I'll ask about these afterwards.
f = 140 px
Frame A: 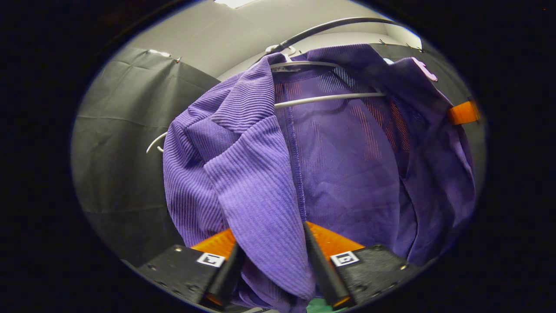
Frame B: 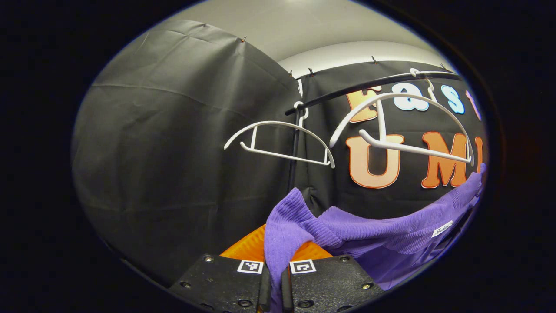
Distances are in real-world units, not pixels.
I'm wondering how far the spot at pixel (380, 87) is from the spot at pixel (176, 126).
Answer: It's about 101.3 centimetres.
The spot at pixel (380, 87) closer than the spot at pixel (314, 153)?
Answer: Yes
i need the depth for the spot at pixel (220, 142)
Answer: I'd say 45.5 centimetres.
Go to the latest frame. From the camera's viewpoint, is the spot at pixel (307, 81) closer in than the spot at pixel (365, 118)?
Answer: No
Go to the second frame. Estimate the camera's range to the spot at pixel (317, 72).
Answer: It's about 92.5 centimetres away.
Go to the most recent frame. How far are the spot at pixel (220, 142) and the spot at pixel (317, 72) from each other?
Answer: About 104.4 centimetres apart.
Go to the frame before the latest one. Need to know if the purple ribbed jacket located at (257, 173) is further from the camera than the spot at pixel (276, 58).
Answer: No
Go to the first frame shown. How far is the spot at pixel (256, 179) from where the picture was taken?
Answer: About 10.1 centimetres from the camera.
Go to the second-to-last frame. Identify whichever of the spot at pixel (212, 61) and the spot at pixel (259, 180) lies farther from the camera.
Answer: The more distant is the spot at pixel (212, 61).
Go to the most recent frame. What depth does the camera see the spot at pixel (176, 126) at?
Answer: It's roughly 32.3 centimetres from the lens.
